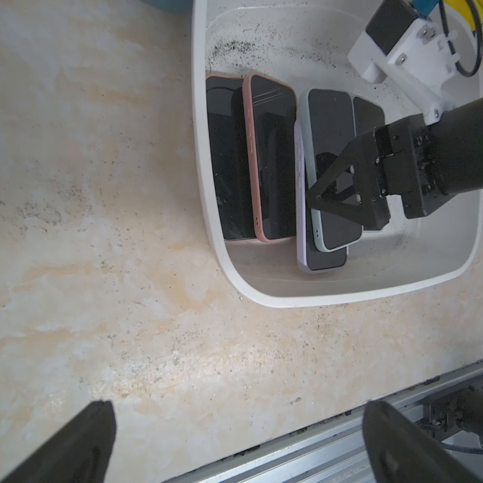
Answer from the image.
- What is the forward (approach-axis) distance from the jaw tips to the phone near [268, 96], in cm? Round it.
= 23
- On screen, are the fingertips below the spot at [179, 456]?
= no
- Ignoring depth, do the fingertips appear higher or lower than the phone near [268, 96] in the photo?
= lower
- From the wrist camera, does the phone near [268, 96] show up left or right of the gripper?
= right
